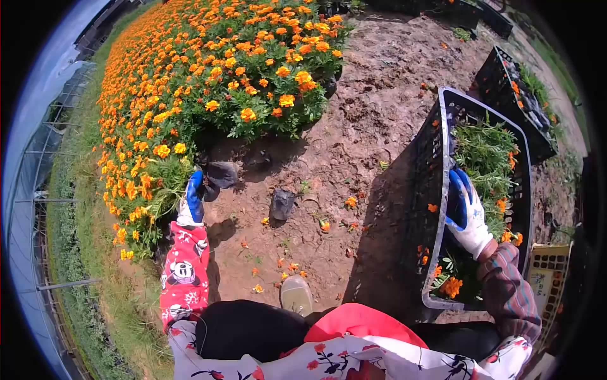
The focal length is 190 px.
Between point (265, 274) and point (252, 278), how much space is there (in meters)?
0.05

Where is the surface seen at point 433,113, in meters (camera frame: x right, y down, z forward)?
(0.336, -0.221, 0.366)

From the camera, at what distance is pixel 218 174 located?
387mm

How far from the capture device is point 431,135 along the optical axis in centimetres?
37.5

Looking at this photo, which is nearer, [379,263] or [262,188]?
[379,263]

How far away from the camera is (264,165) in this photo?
625mm

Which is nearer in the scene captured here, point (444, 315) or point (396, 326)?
point (396, 326)

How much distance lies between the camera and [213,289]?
610 millimetres

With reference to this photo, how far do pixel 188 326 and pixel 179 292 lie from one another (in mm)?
79

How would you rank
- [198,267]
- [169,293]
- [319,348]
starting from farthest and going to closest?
[198,267], [169,293], [319,348]

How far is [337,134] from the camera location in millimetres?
608

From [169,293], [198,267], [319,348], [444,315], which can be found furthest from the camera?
[444,315]

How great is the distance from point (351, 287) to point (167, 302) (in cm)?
48.8

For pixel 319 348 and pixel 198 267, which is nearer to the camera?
pixel 319 348

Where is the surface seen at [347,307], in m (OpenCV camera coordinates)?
(0.099, 0.223, 0.355)

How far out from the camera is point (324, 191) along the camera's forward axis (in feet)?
1.95

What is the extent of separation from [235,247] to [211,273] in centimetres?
14.7

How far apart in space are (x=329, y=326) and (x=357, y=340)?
0.11 metres

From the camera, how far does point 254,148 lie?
62.6 centimetres

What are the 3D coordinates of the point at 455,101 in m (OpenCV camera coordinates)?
(0.418, -0.268, 0.341)

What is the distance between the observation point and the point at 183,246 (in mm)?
334

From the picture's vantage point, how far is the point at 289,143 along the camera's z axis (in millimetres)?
626

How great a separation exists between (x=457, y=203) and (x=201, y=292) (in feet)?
1.83
